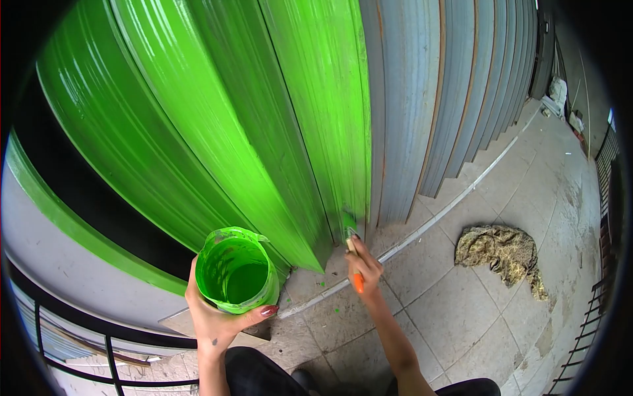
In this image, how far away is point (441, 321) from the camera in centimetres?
48.3

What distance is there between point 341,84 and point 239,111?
131 mm

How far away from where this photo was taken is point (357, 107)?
0.792 feet

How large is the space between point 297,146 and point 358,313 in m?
0.53

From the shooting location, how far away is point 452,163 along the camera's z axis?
0.62 m

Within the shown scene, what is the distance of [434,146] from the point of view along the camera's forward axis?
493 mm

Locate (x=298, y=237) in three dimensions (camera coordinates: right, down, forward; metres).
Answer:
(-0.031, 0.064, 0.405)

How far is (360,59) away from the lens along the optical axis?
182 mm

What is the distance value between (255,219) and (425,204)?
632 mm

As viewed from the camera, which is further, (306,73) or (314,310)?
(314,310)

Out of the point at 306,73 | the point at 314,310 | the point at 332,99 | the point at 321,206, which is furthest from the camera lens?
the point at 314,310

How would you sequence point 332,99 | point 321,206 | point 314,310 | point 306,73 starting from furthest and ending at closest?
point 314,310
point 321,206
point 332,99
point 306,73

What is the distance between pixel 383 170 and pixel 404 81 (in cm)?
22.6

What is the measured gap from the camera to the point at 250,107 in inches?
7.63

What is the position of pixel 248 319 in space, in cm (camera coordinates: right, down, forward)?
(-6.8, 11.8, 17.8)

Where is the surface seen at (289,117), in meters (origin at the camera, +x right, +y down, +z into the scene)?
(-0.036, -0.127, 0.275)

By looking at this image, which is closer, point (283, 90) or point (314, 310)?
point (283, 90)

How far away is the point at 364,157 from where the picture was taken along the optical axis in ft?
1.03

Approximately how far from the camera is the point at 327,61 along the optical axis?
0.20 m

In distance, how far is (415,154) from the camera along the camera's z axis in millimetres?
414

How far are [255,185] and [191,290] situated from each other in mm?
162

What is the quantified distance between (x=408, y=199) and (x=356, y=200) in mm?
232
